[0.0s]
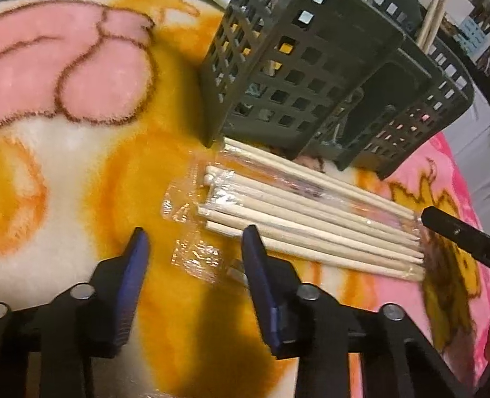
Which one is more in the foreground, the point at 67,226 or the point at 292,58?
point at 67,226
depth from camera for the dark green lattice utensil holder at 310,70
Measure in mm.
131
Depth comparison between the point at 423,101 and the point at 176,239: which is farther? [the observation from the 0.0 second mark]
point at 423,101
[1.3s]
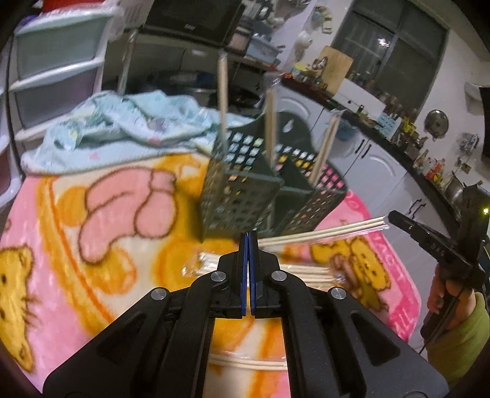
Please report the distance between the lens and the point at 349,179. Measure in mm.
1330
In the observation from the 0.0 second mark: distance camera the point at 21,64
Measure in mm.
119
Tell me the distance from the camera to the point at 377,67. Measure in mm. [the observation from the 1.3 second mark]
1255
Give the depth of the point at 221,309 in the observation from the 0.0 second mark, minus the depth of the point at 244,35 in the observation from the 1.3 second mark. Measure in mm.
-584
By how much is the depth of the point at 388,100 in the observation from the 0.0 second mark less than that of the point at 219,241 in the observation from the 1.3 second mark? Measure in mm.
75
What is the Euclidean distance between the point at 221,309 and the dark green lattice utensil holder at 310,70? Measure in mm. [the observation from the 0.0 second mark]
116
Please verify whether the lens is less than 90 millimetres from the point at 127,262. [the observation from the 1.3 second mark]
No
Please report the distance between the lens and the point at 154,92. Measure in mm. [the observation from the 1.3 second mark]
393
